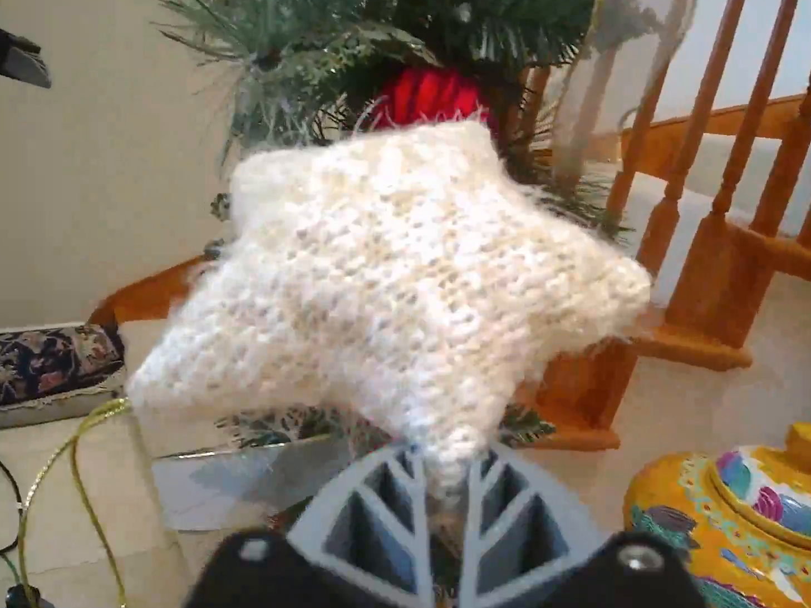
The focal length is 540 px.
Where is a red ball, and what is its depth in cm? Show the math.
Pixel: (427, 94)
Endpoints: (377, 98), (479, 94)
Size in pixels = √((479 − 377)² + (98 − 94)²) = 102 px
True size ≈ 5.7 cm
Depth = focal length × true size ÷ size in pixels = 540 × 5.7 ÷ 102 = 30.2 cm
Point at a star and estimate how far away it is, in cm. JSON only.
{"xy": [392, 282], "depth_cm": 11.2}
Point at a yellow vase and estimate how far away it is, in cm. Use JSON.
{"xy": [758, 520], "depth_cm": 24.4}
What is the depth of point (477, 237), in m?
0.12
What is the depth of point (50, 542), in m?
1.02
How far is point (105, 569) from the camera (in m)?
1.01
